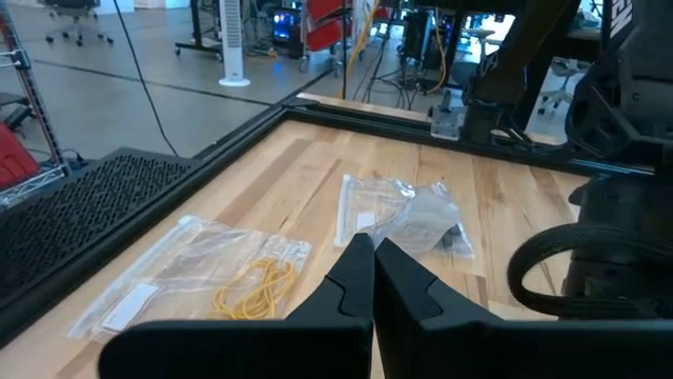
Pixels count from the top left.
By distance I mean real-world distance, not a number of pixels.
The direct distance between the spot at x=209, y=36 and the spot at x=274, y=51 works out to 0.738 m.
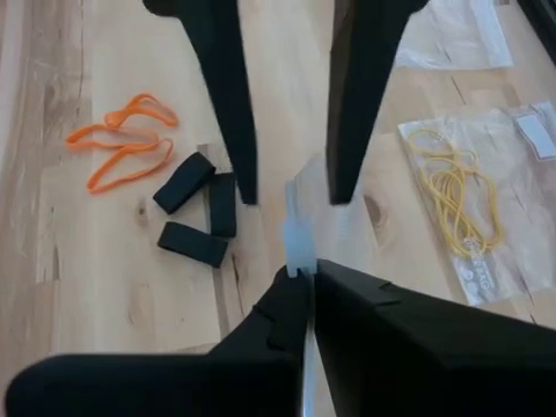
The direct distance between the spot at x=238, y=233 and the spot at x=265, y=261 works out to 0.032 m.
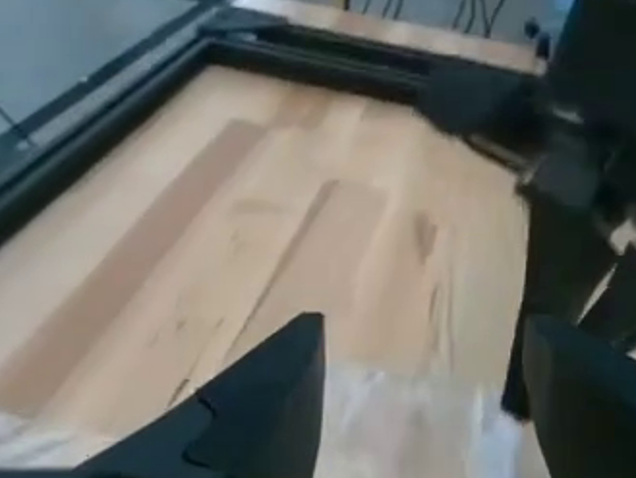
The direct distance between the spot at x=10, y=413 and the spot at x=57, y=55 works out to 2.154 m.
